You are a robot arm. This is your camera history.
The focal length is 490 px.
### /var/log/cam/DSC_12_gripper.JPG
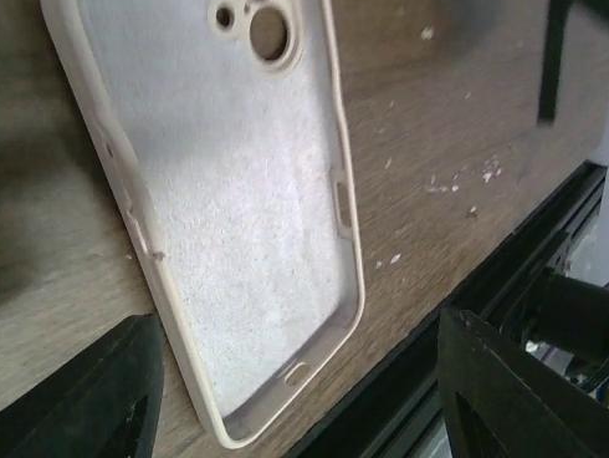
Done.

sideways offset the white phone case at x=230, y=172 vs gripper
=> left 20 mm
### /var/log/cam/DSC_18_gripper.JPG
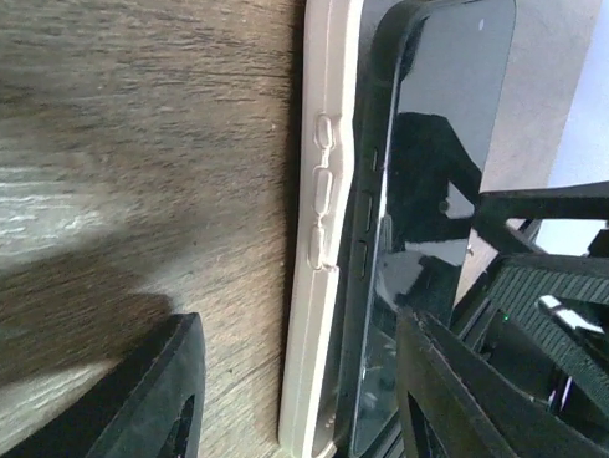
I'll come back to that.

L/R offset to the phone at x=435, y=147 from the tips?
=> right 37 mm
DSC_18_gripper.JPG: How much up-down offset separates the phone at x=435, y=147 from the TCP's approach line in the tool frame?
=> up 20 mm
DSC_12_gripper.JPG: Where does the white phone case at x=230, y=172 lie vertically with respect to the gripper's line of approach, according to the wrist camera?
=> up 9 mm
